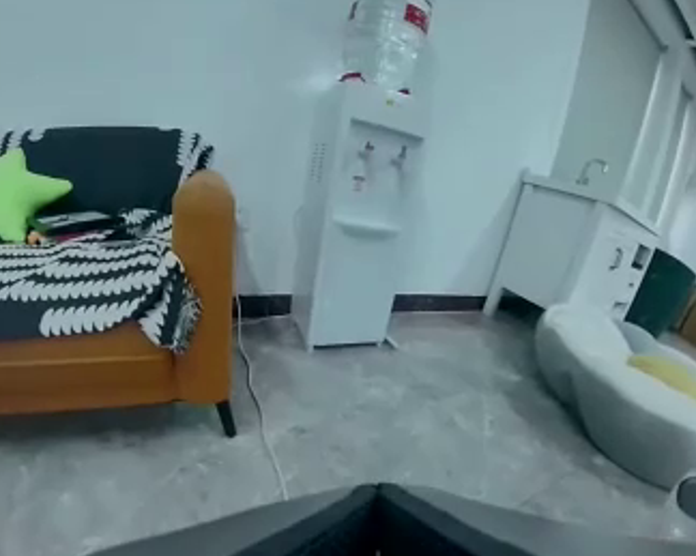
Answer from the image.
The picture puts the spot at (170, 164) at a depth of 87.1 cm.
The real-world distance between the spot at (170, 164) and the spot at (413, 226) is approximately 93.7 cm.
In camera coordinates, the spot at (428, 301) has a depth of 156.3 cm.
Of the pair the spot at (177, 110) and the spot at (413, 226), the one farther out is the spot at (413, 226).
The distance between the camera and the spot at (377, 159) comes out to 92.7 cm.
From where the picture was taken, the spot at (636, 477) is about 62.3 cm away.
